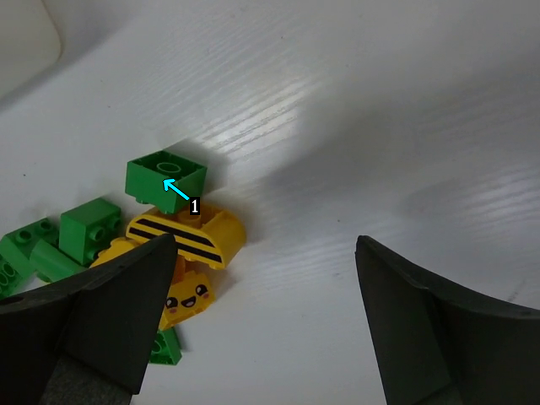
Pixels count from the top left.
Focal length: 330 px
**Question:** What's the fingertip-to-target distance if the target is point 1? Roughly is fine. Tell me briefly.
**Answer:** The gap between the jaw tips and point 1 is about 6 cm.

